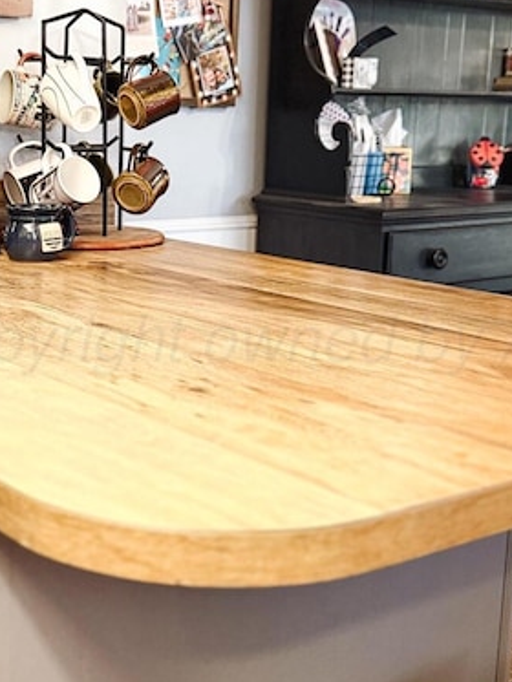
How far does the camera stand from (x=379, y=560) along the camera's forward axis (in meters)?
0.72

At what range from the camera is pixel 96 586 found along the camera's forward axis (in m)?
0.86

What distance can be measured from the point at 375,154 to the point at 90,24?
112cm

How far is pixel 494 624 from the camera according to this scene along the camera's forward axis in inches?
48.3

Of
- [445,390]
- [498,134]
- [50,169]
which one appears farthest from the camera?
[498,134]

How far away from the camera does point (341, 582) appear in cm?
104

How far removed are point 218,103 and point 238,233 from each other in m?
0.38

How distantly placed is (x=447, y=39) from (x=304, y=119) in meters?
0.77

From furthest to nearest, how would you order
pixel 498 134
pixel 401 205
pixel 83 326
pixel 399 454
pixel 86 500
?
pixel 498 134, pixel 401 205, pixel 83 326, pixel 399 454, pixel 86 500

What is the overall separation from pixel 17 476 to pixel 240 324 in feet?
2.05

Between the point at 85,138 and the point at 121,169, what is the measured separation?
146mm

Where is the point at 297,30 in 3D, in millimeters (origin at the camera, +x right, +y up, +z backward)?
(111, 860, -3127)

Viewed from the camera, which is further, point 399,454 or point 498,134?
point 498,134

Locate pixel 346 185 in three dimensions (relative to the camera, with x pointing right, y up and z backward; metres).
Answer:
(0.24, 0.42, -3.10)

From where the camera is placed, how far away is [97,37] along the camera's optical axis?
2301 millimetres

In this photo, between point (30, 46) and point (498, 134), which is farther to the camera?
point (498, 134)

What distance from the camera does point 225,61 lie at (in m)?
3.12

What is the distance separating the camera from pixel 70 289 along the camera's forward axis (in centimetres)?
157

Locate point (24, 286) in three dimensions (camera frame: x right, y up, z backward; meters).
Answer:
(-0.33, 0.08, -1.59)

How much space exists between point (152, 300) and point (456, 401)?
594 mm

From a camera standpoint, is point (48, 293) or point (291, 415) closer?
point (291, 415)

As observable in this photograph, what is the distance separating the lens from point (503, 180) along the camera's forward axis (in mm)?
3897

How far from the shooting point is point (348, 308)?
4.90 ft
